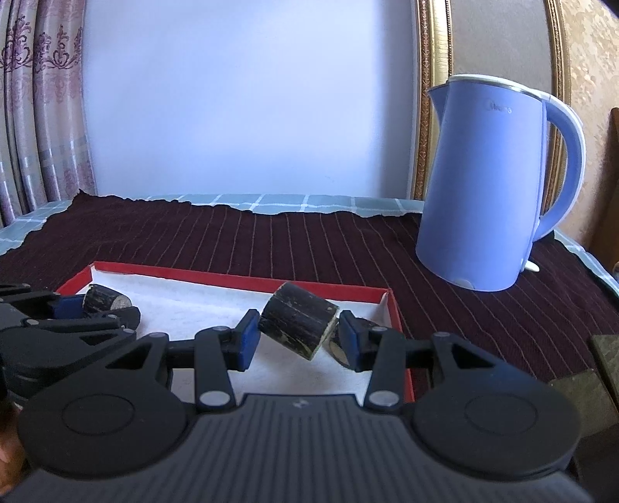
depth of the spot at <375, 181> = 29.6 inches
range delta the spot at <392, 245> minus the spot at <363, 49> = -8.7 inches
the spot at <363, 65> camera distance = 24.3 inches
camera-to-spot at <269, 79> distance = 27.2 inches
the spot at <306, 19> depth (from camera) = 23.2 inches
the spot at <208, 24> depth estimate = 25.2 inches
